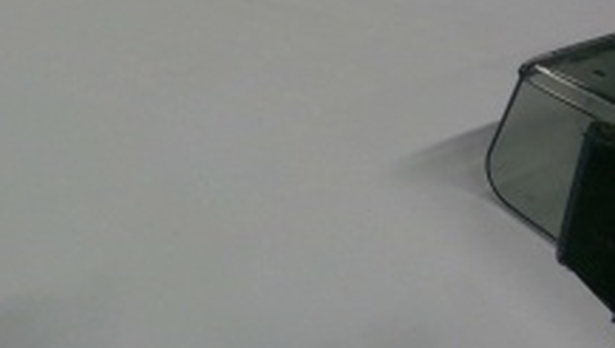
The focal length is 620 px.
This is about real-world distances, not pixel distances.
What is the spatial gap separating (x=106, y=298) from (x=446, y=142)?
0.495ft

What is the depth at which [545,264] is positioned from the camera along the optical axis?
8.22 inches

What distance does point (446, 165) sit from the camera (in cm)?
24.2

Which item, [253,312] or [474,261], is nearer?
[253,312]

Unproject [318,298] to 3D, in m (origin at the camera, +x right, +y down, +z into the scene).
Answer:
(0.002, 0.034, 0.175)

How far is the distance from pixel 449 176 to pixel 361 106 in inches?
1.96

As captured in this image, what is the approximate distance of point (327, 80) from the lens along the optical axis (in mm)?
277

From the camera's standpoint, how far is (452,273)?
0.644ft

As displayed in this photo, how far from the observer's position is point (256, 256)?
7.18 inches

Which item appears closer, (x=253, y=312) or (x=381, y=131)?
(x=253, y=312)

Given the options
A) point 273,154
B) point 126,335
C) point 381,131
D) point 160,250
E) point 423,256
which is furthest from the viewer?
point 381,131

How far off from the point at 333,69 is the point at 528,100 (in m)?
0.101

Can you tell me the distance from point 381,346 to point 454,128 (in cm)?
12.2

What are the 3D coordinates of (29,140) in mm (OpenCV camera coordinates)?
(-95, -11, 200)

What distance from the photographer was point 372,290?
18.3 centimetres

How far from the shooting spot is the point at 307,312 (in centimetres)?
17.1

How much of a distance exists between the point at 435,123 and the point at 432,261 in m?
0.084

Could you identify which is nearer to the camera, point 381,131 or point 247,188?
point 247,188

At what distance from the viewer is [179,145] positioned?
21.5 centimetres

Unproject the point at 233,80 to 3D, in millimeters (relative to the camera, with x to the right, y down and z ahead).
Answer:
(-32, -40, 260)

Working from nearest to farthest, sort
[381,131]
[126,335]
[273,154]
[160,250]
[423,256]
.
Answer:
1. [126,335]
2. [160,250]
3. [423,256]
4. [273,154]
5. [381,131]

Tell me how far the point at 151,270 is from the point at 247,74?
0.395 ft

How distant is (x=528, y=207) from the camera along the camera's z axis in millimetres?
221
